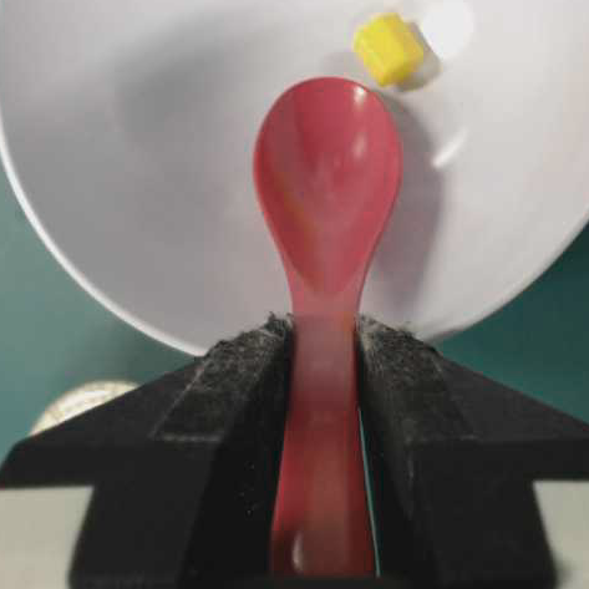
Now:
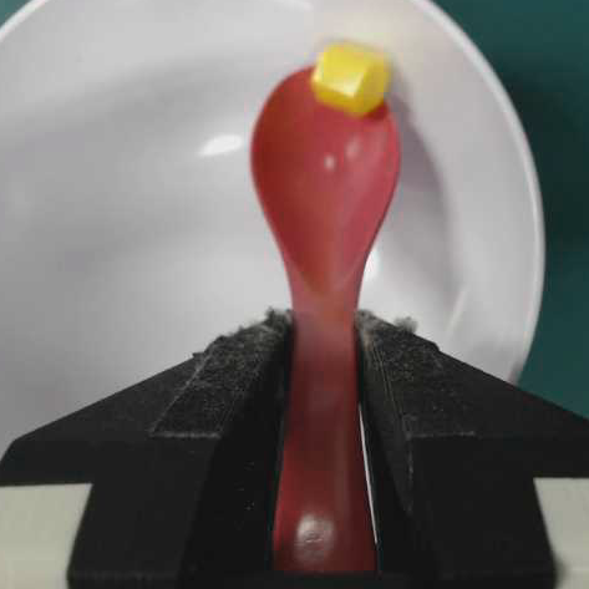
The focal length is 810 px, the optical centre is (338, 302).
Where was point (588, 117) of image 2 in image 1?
out of view
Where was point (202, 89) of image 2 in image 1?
out of view
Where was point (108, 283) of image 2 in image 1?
[219, 62]
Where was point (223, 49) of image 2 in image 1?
out of view
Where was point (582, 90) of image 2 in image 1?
out of view
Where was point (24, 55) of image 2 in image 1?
out of view
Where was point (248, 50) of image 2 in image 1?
out of view
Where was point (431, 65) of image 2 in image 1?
out of view
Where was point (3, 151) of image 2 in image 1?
out of view
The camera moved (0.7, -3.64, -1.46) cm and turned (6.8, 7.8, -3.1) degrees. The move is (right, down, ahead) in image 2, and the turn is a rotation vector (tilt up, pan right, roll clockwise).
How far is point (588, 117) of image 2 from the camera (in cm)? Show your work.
In image 1: out of view, so can't triangulate
Depth by eye ≈ 25.3 cm
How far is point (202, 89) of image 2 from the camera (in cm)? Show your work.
In image 1: out of view, so can't triangulate
Depth by eye ≈ 23.3 cm
